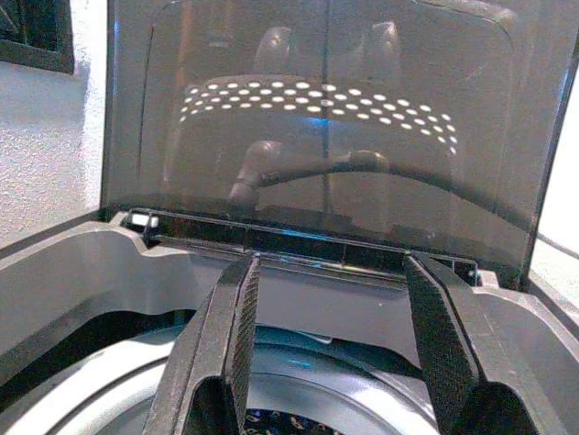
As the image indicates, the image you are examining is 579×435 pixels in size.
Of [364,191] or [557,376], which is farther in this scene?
[364,191]

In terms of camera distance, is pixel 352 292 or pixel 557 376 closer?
pixel 557 376

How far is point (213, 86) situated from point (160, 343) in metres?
0.28

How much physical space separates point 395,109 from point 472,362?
0.31 metres

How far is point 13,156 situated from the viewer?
476 millimetres

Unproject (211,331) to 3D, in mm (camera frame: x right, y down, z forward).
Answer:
(-16, 24, 77)

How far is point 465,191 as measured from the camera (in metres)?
0.35

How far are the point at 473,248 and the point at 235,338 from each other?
1.103 ft

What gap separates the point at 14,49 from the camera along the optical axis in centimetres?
43.9

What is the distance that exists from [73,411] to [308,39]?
1.333 feet

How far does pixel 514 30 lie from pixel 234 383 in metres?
0.36

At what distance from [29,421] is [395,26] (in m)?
0.47

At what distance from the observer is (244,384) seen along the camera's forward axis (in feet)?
0.27

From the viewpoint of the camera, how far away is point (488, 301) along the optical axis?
12.47 inches

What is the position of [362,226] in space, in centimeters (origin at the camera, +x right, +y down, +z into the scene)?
(7.3, 0.9, 37.5)

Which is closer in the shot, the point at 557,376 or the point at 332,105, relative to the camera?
the point at 557,376

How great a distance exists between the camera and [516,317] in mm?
300

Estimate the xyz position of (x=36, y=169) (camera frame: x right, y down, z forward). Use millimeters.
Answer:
(-352, -67, 515)

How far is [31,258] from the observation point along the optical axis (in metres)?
0.31

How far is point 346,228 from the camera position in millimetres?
378

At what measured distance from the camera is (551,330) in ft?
0.90
